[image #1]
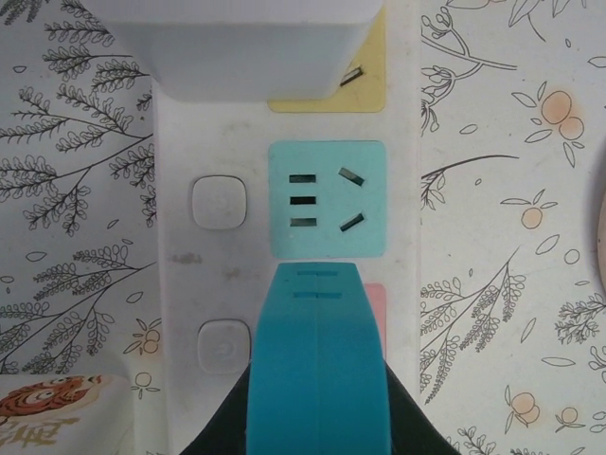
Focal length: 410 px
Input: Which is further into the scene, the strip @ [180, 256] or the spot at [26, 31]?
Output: The spot at [26, 31]
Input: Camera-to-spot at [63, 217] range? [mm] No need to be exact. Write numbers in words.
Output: One hundred forty-five millimetres
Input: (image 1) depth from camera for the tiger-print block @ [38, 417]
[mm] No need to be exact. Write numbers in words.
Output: One hundred seventeen millimetres
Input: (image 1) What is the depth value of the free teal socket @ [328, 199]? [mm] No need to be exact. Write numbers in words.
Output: One hundred nineteen millimetres
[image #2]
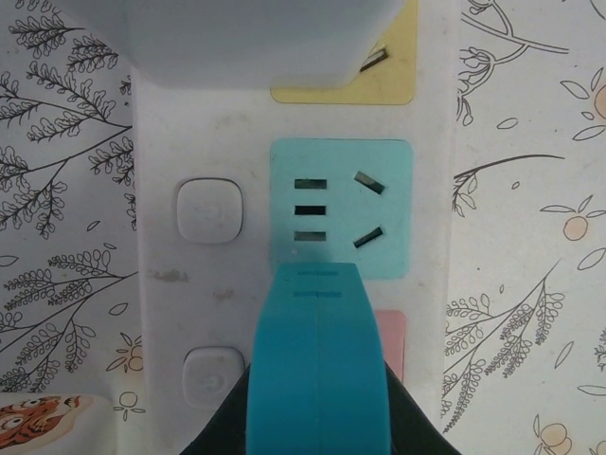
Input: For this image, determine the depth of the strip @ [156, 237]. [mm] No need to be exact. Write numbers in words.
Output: Ninety-eight millimetres
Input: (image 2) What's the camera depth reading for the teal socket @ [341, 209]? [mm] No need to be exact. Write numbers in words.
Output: Ninety-nine millimetres
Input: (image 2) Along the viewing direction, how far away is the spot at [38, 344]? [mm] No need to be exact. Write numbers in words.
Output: One hundred thirty-one millimetres
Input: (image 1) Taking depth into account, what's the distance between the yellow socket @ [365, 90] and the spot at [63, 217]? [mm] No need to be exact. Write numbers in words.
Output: One hundred twelve millimetres
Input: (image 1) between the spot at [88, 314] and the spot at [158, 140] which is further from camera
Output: The spot at [88, 314]
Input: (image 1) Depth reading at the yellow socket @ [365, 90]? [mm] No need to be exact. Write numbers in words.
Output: One hundred seventeen millimetres
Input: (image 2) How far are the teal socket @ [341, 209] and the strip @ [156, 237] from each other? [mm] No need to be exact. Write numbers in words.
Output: Forty-five millimetres
